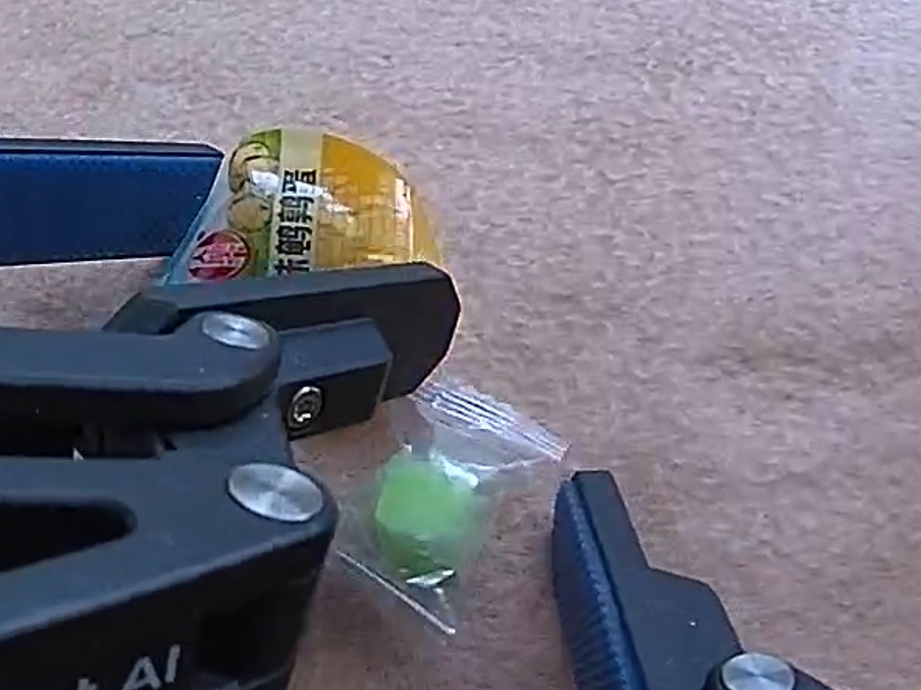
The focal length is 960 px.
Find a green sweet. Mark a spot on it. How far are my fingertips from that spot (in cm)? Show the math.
Where the fingertips would meet: pixel (425, 516), depth ≈ 12.9 cm
Green sweet: pixel (432, 518), depth ≈ 12.1 cm
Ahead = object depth − fingertip depth = 12.1 − 12.9 = -0.8 cm
Right of the fingertips ≈ 0.1 cm
Down from the fingertips ≈ -0.2 cm
Distance = √(ahead² + right² + down²) = √((-0.8)² + 0.1² + (-0.2)²) = 0.8 cm
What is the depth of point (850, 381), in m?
0.132
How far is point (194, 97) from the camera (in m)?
0.183
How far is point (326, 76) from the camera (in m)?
0.183
